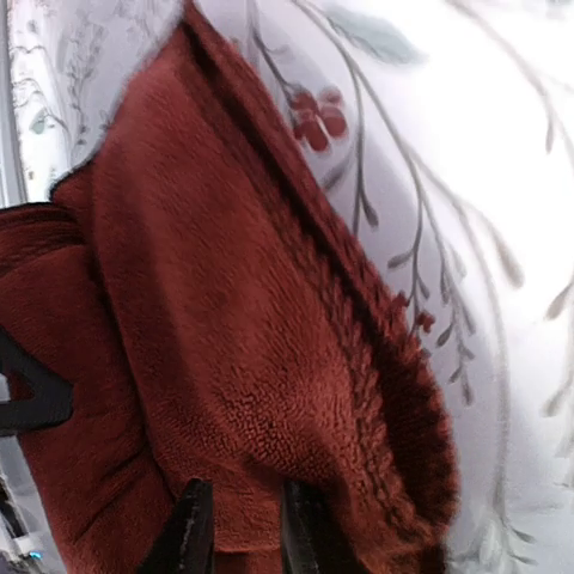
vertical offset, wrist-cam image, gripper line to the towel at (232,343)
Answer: 4 cm up.
